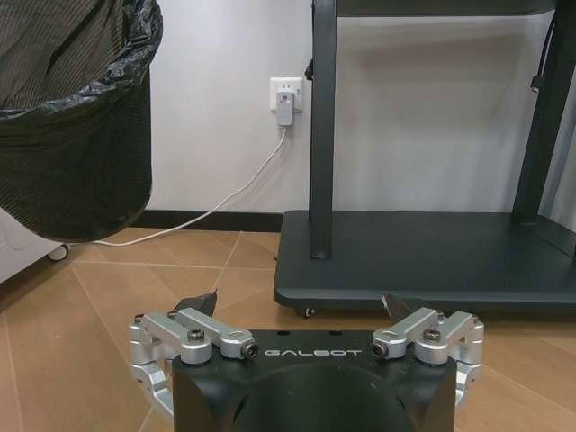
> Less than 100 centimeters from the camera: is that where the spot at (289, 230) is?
yes
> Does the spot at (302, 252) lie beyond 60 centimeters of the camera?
yes
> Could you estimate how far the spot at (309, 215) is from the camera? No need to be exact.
92 centimeters
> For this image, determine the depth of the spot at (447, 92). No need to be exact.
89 centimeters
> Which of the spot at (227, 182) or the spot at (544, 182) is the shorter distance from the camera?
the spot at (544, 182)
